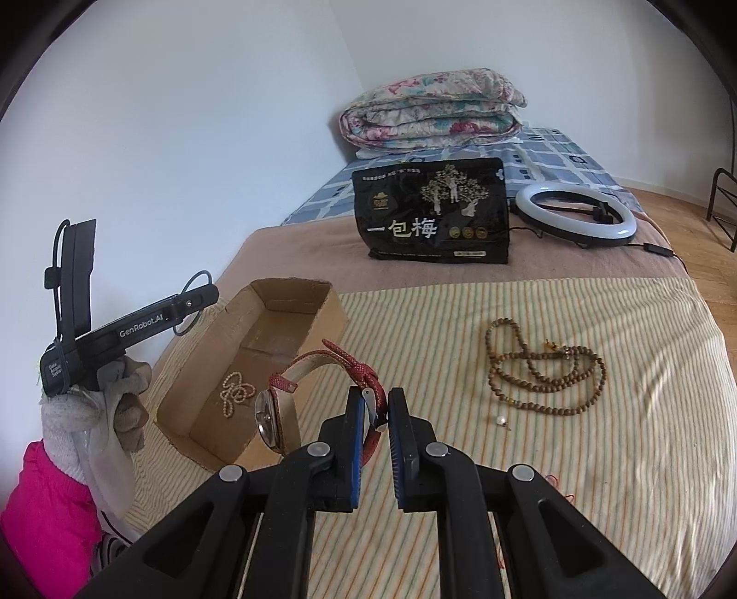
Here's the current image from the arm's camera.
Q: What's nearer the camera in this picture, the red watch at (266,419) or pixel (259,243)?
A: The red watch at (266,419) is closer to the camera.
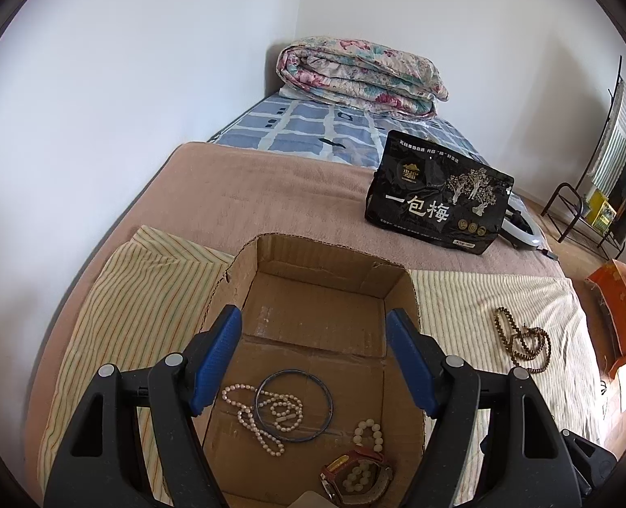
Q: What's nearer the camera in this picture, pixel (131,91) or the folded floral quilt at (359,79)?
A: Pixel (131,91) is closer to the camera.
